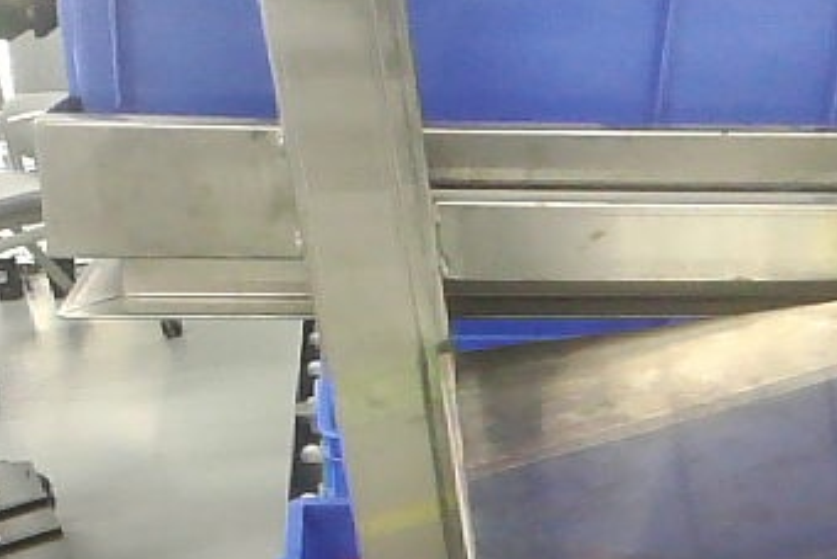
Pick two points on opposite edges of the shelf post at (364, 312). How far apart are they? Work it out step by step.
True size ~ 6.0 cm
Endpoints: (318, 319), (444, 301)
Size in pixels = sqrt((444 - 318)**2 + (319 - 301)**2) = 127 px
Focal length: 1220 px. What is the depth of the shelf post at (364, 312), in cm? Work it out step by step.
Distance = focal length * true size / size in pixels = 1220 * 6.0 / 127 = 57.6 cm
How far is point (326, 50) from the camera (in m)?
0.524
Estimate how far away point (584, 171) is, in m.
0.625
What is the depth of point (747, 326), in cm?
60.4
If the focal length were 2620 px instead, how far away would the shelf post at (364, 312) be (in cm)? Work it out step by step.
Distance = focal length * true size / size in pixels = 2620 * 6.0 / 127 = 123.8 cm
